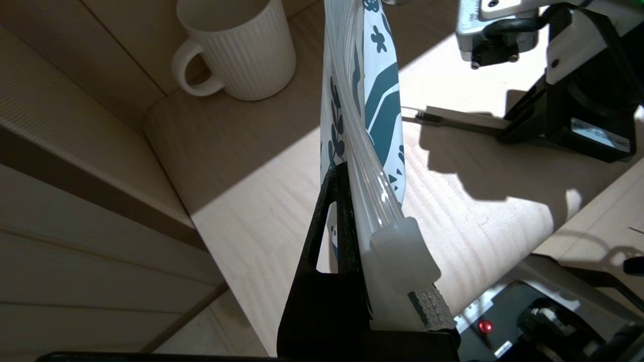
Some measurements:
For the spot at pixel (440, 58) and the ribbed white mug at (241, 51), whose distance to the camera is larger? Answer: spot at pixel (440, 58)
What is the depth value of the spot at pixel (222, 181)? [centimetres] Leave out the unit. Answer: 32.6
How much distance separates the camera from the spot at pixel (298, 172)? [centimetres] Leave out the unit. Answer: 31.8
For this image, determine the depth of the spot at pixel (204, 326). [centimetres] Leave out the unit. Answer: 94.0
